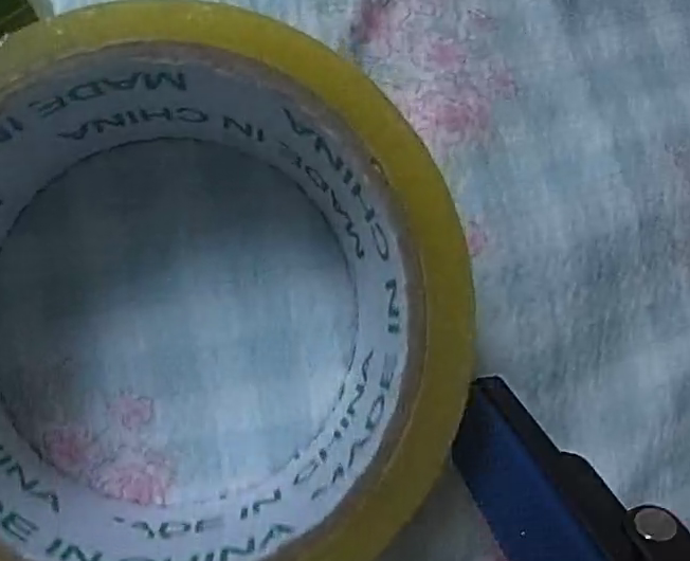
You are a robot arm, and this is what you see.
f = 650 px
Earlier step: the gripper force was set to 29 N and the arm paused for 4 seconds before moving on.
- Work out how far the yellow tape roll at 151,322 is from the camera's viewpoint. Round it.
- It's about 13 centimeters away.
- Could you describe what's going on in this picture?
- A large roll of yellowish clear packing tape lies on a pale blue fabric with pink floral patches. Its white inner core is printed with green lettering, and a dark blue and black object with a round metal fastener pokes in at the lower right.
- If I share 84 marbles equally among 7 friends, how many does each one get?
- Each friend gets 12 marbles.
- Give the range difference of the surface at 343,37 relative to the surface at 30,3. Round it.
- By about 4 centimeters.
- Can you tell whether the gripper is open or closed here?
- No, I can't tell from this view, because no pair of gripper jaws is clearly visible.
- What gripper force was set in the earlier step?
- 29 N
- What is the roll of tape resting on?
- A pale blue floral cloth
